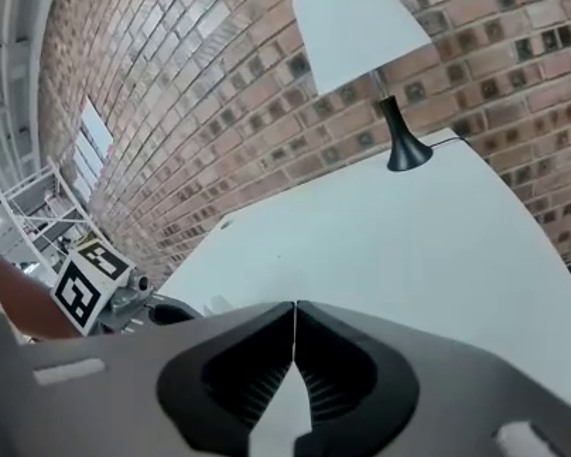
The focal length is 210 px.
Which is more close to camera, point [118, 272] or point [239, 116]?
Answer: point [118, 272]
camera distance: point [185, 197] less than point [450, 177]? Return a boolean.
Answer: false
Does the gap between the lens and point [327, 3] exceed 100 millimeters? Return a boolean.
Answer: true
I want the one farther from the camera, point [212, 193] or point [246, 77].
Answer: point [212, 193]
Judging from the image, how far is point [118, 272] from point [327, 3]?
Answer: about 447 millimeters
